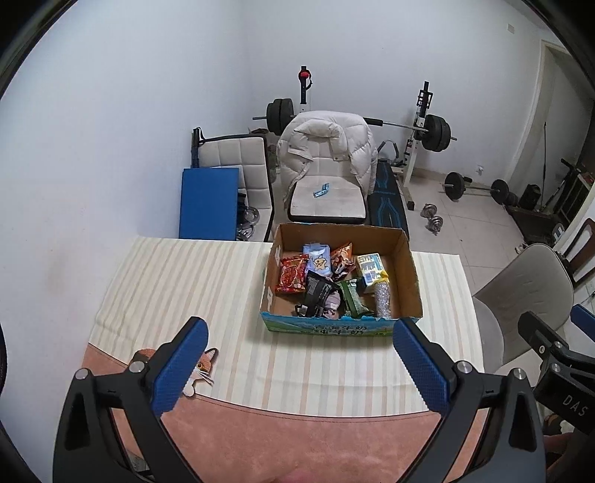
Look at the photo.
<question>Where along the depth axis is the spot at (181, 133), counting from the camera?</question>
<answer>89.6 centimeters</answer>
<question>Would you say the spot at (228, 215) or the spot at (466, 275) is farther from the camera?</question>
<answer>The spot at (466, 275)</answer>
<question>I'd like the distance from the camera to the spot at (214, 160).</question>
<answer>107.8 centimeters</answer>
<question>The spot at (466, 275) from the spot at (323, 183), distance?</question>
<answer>127.3 centimeters</answer>
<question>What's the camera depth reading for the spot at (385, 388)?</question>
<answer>42.0 centimeters</answer>
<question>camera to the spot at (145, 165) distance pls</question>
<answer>71.3 centimeters</answer>
